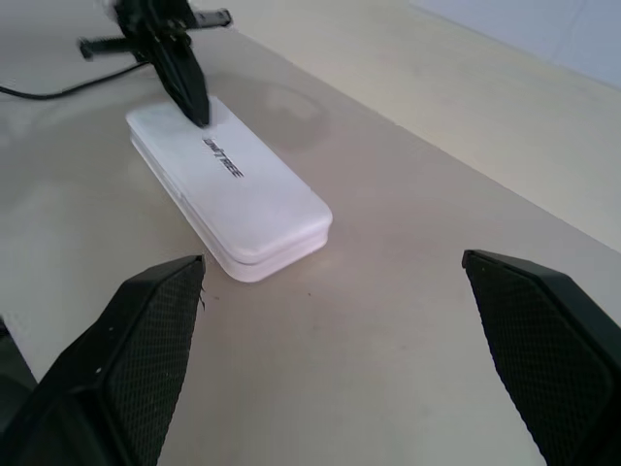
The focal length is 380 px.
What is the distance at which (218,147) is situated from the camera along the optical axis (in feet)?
1.073

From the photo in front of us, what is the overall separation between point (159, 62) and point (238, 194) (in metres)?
0.135

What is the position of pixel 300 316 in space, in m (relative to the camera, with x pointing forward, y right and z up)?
(0.258, -0.004, -0.057)

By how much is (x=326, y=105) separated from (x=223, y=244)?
22.9 cm

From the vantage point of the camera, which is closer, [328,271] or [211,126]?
[328,271]

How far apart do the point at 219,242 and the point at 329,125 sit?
193mm

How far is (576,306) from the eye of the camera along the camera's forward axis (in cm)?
6.5

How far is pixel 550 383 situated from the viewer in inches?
2.64

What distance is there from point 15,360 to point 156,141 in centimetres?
18.9

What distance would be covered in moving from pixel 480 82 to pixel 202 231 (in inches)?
17.53

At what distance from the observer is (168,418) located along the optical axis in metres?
0.073

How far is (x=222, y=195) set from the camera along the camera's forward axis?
0.291m

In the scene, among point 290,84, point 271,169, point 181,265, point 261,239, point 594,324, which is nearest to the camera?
point 594,324

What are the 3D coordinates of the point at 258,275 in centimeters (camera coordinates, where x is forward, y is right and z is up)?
(27.0, -3.3, -3.0)

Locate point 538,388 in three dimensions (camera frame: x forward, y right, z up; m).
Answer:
(0.070, 0.043, -0.029)

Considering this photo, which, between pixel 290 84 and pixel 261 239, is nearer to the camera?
pixel 261 239

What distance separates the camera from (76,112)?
36.7cm

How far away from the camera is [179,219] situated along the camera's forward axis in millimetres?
303

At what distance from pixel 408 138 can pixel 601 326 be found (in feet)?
1.206

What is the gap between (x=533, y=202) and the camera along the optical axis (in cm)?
36.7

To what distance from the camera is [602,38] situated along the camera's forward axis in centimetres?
52.6

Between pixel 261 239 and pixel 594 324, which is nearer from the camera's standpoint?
pixel 594 324

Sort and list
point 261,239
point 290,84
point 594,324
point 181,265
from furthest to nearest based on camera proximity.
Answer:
point 290,84 > point 261,239 > point 181,265 > point 594,324
